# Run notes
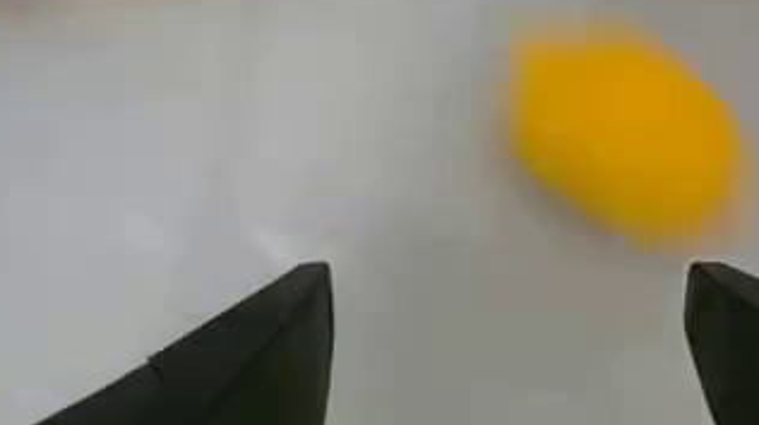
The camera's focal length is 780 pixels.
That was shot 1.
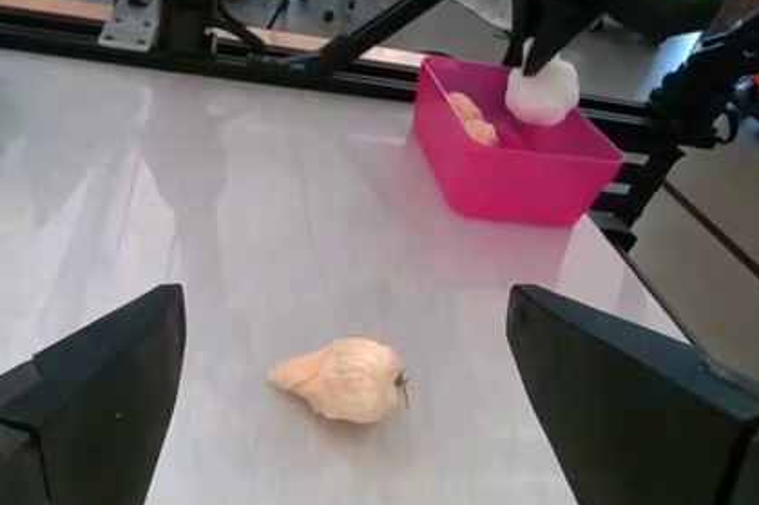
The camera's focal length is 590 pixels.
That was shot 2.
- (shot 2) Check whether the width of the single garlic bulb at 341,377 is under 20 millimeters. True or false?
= False.
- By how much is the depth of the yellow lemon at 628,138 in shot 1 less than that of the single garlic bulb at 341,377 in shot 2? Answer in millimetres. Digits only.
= 80
